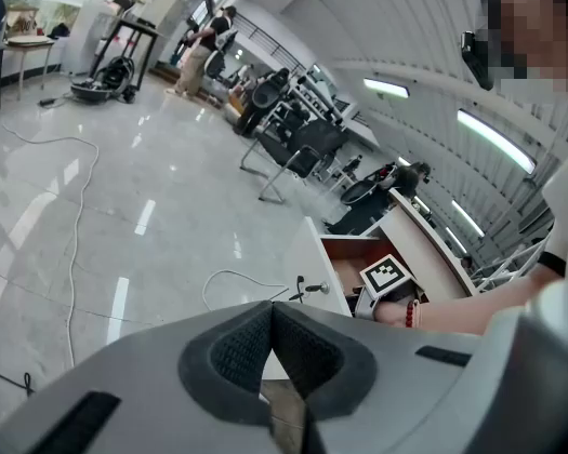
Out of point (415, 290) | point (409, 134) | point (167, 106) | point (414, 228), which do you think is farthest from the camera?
point (409, 134)

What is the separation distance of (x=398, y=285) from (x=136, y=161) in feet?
4.22

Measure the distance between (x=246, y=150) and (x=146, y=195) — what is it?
1.85 meters

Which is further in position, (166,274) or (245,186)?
(245,186)

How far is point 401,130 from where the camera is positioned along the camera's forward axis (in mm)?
3550

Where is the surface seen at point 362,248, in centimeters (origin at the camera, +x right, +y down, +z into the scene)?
(24.8, 6.7, 49.3)

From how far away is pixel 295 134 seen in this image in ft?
5.32

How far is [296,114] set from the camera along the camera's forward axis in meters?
3.63

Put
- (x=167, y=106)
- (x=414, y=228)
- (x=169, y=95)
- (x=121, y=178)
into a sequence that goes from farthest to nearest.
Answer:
(x=169, y=95) → (x=167, y=106) → (x=121, y=178) → (x=414, y=228)

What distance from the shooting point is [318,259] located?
0.29m

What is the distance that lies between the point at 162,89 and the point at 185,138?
175.4 cm

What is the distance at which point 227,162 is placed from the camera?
1.58 m

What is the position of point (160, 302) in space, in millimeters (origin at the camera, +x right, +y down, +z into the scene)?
(-442, 280, 474)

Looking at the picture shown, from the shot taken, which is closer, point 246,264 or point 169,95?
point 246,264

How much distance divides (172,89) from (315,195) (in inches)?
137.91

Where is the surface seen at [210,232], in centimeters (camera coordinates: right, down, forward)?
(-41.1, 3.5, 86.3)

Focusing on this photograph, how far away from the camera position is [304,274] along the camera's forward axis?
327mm

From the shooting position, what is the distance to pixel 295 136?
1.62 metres

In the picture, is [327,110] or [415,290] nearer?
[415,290]

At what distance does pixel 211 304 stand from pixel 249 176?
1422mm

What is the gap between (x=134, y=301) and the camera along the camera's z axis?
40.8 centimetres

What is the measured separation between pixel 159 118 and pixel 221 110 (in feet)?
7.84

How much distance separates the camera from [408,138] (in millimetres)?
3577
